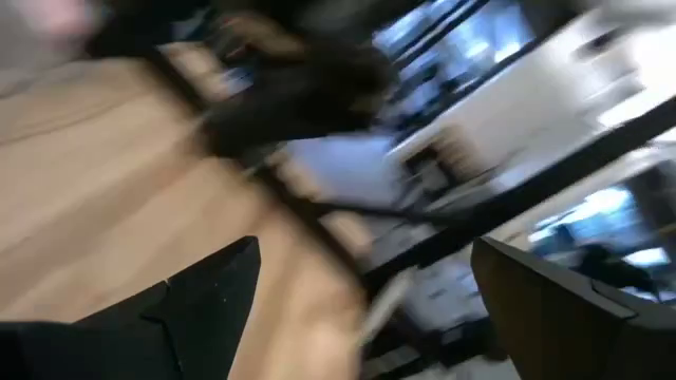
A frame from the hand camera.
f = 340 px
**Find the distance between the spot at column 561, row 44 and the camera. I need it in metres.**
Approximately 3.58m.

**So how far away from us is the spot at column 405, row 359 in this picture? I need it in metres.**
Approximately 0.69m.

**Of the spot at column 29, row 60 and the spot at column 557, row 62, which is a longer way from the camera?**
The spot at column 557, row 62.

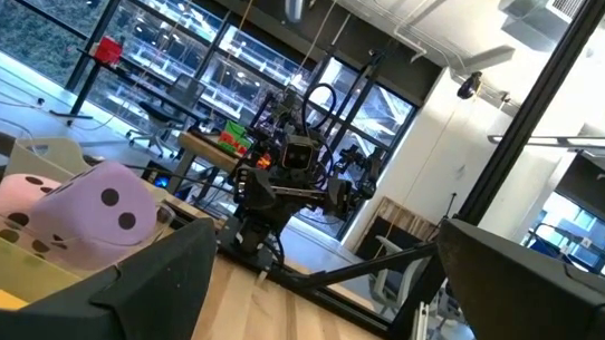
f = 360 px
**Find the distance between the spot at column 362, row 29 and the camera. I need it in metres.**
Approximately 4.45m.

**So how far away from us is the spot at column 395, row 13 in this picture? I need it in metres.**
Approximately 4.09m.

